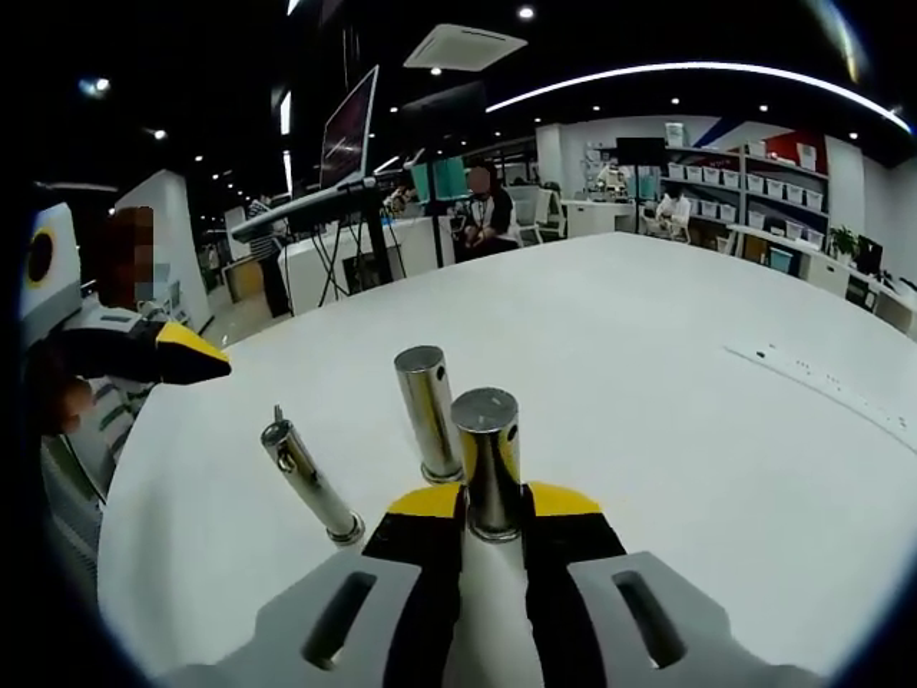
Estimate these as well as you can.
Q: A crop window is centered on the desk monitor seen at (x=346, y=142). To re-center it on the metal pin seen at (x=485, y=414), which way should it slide, right or left?
a) left b) right
A: b) right
Q: Does a band rising from the image's bottom edge touch the metal pin before it touches the desk monitor?
a) no b) yes
A: b) yes
Q: If the image were flipped so that left becomes right, which side of the metal pin would the desk monitor be on, left or right?
a) right b) left
A: a) right
Q: Suppose someone stood far beyond both objects, looking straight back toward the camera. Which would be nearer to them, the metal pin or the desk monitor?
a) the metal pin b) the desk monitor
A: b) the desk monitor
Q: Would an on-camera flash light the metal pin more strongly than the desk monitor?
a) yes b) no
A: a) yes
Q: Were the photo printed and hung upside down on a wall, which of the desk monitor or the metal pin would be seen nearer the ceiling?
a) the desk monitor b) the metal pin
A: b) the metal pin
